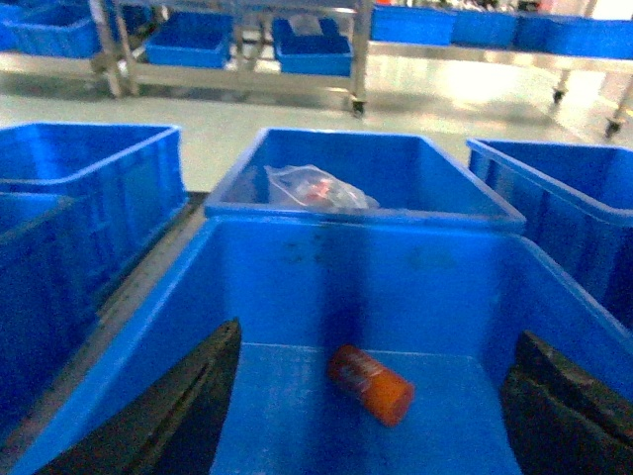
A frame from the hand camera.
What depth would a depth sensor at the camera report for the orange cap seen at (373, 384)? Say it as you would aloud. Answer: thirty-eight centimetres
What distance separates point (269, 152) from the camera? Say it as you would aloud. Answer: eighty centimetres
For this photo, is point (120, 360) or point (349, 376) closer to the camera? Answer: point (120, 360)
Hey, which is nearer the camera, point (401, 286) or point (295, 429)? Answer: point (295, 429)
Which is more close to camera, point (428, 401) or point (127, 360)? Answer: point (127, 360)
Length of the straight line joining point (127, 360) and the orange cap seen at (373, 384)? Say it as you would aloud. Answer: twenty-four centimetres
